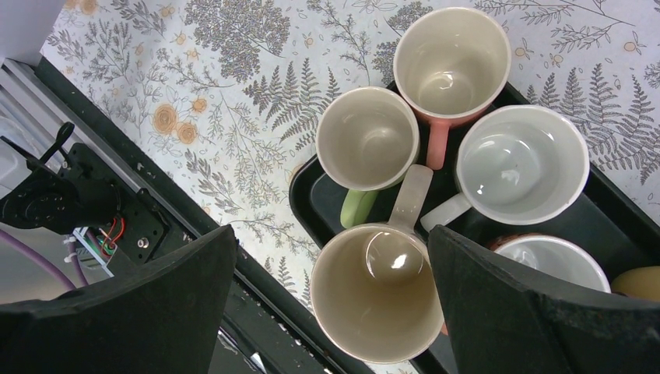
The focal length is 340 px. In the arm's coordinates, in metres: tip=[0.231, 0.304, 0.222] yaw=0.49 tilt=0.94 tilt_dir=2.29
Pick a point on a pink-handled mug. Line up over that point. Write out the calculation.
Pink-handled mug: at (452, 54)
Spot straight below the gripper: (367, 221)
Gap right in the picture ≈ 0.060 m
Gap up in the picture ≈ 0.144 m
Picture right, in the arm's axes = (cos(yaw), sin(yaw)) = (cos(0.49), sin(0.49)) = (0.882, 0.471)
Picture up, in the arm's axes = (-sin(yaw), cos(yaw)) = (-0.471, 0.882)
Move = gap right × picture right + gap up × picture up = 0.060 × (0.882, 0.471) + 0.144 × (-0.471, 0.882) = (-0.015, 0.155) m
New position = tip + move = (0.231, 0.304) + (-0.015, 0.155) = (0.216, 0.459) m
Distance to move = √((-0.015)² + 0.155²) = 0.156 m
Lined up to begin with (within 0.02 m)? 0.156 ≥ 0.02, so no
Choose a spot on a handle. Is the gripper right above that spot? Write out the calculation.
Handle: at (454, 206)
Spot straight below the gripper: (367, 221)
Gap right in the picture ≈ 0.058 m
Gap up in the picture ≈ 0.009 m
Picture right, in the arm's axes = (cos(yaw), sin(yaw)) = (cos(0.49), sin(0.49)) = (0.882, 0.471)
Picture up, in the arm's axes = (-sin(yaw), cos(yaw)) = (-0.471, 0.882)
Move = gap right × picture right + gap up × picture up = 0.058 × (0.882, 0.471) + 0.009 × (-0.471, 0.882) = (0.047, 0.035) m
New position = tip + move = (0.231, 0.304) + (0.047, 0.035) = (0.278, 0.339) m
Distance to move = √(0.047² + 0.035²) = 0.059 m
Lined up (within 0.02 m)? 0.059 ≥ 0.02, so no
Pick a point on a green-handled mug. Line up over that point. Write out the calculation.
Green-handled mug: at (367, 132)
Spot straight below the gripper: (367, 221)
Gap right in the picture ≈ -0.023 m
Gap up in the picture ≈ 0.084 m
Picture right, in the arm's axes = (cos(yaw), sin(yaw)) = (cos(0.49), sin(0.49)) = (0.882, 0.471)
Picture up, in the arm's axes = (-sin(yaw), cos(yaw)) = (-0.471, 0.882)
Move = gap right × picture right + gap up × picture up = -0.023 × (0.882, 0.471) + 0.084 × (-0.471, 0.882) = (-0.060, 0.063) m
New position = tip + move = (0.231, 0.304) + (-0.060, 0.063) = (0.171, 0.367) m
Distance to move = √((-0.060)² + 0.063²) = 0.087 m
Lined up to begin with (within 0.02 m)? 0.087 ≥ 0.02, so no
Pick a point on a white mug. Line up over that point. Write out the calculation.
White mug: at (523, 152)
Spot straight below the gripper: (367, 221)
Gap right in the picture ≈ 0.123 m
Gap up in the picture ≈ 0.058 m
Picture right, in the arm's axes = (cos(yaw), sin(yaw)) = (cos(0.49), sin(0.49)) = (0.882, 0.471)
Picture up, in the arm's axes = (-sin(yaw), cos(yaw)) = (-0.471, 0.882)
Move = gap right × picture right + gap up × picture up = 0.123 × (0.882, 0.471) + 0.058 × (-0.471, 0.882) = (0.081, 0.109) m
New position = tip + move = (0.231, 0.304) + (0.081, 0.109) = (0.312, 0.413) m
Distance to move = √(0.081² + 0.109²) = 0.136 m
Lined up to begin with (within 0.02 m)? 0.136 ≥ 0.02, so no
